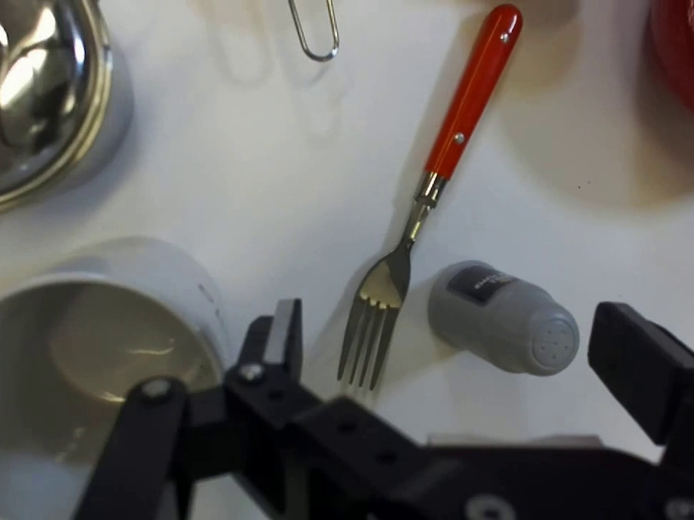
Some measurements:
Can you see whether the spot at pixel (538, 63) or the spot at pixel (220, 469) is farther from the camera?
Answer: spot at pixel (538, 63)
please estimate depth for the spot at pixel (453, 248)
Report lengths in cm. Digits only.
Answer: 27.6
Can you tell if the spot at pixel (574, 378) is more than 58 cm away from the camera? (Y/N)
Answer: N
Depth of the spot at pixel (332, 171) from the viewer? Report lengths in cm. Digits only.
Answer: 25.8
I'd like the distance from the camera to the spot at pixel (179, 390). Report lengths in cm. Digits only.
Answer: 10.8
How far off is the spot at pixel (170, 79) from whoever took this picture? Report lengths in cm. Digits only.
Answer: 23.8
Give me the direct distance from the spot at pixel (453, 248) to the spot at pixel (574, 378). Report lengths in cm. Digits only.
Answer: 10.5
